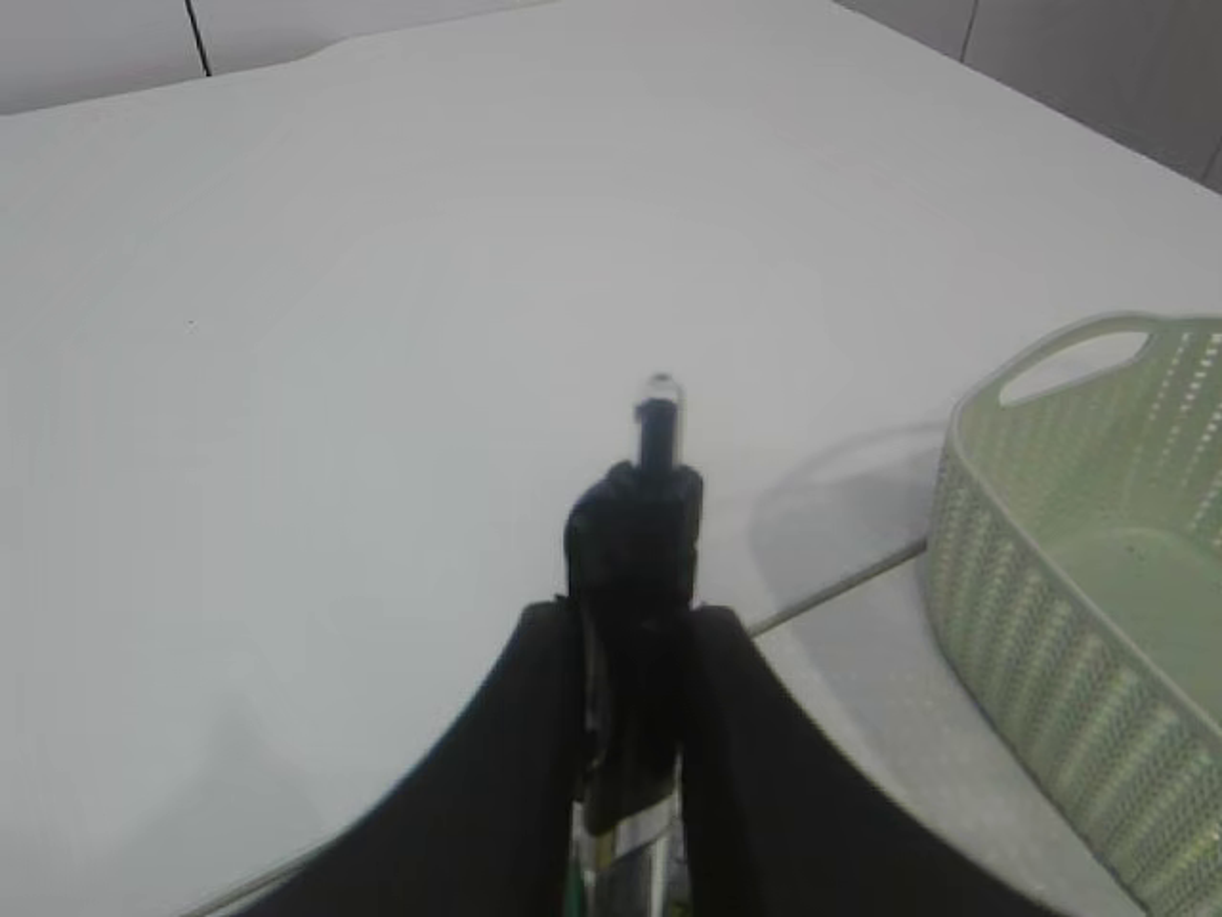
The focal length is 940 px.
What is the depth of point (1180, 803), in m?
0.23
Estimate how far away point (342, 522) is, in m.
0.38
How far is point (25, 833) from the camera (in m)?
0.29
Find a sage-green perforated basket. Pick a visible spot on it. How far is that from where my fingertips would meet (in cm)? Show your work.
Where the fingertips would meet: pixel (630, 673), depth ≈ 12.0 cm
Sage-green perforated basket: pixel (1104, 447), depth ≈ 35.5 cm
Forward = object depth − fingertip depth = 35.5 − 12.0 = 23.5 cm
Right of the fingertips ≈ 18.2 cm
Down from the fingertips ≈ -2.3 cm
Distance = √(forward² + right² + down²) = √(23.5² + 18.2² + (-2.3)²) = 29.8 cm
